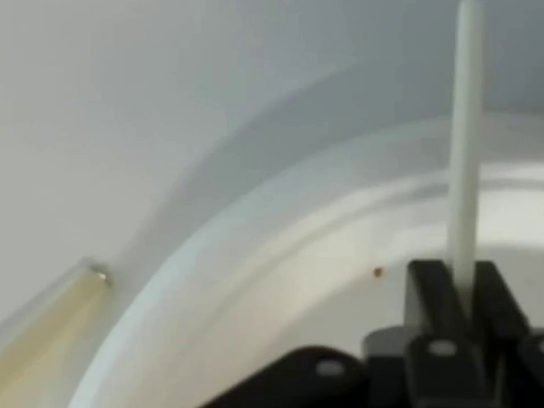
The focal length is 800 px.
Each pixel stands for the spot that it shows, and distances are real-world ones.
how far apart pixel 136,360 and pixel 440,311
~6.9 cm

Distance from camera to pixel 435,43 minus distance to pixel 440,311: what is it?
~6.6 cm

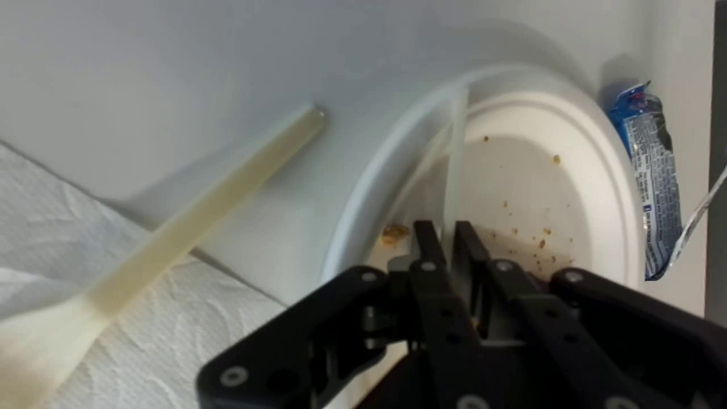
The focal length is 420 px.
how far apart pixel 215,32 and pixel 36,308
~9.1 cm

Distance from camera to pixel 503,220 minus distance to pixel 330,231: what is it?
~4.8 cm

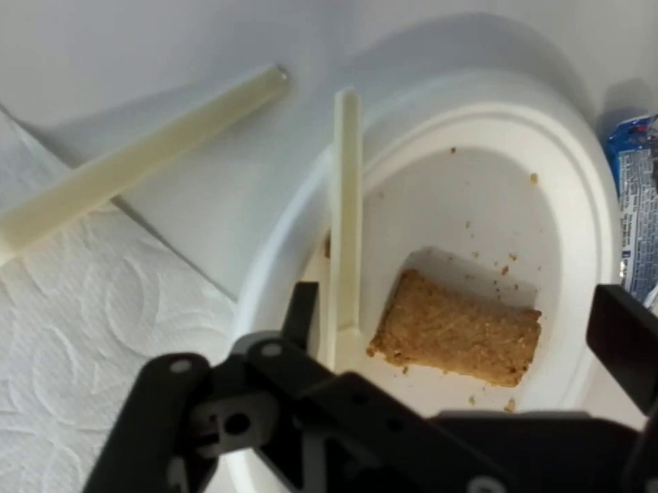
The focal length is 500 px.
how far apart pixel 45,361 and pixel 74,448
~3.0 cm

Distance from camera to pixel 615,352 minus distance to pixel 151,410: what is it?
~4.4 cm

